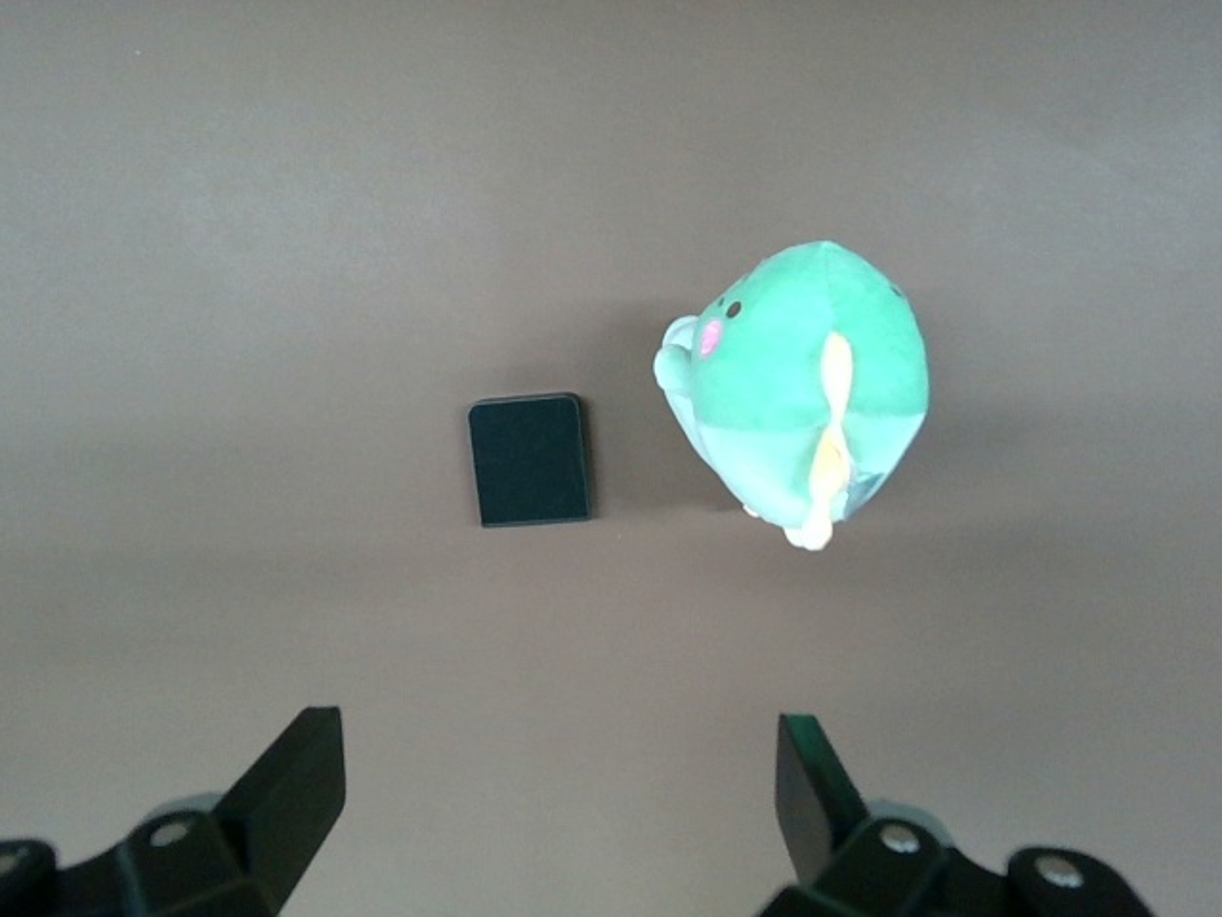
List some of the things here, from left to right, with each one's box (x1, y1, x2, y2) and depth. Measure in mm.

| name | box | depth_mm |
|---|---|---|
| black rectangular eraser | [468, 394, 592, 527] | 476 |
| turquoise plush toy | [655, 241, 928, 550] | 294 |

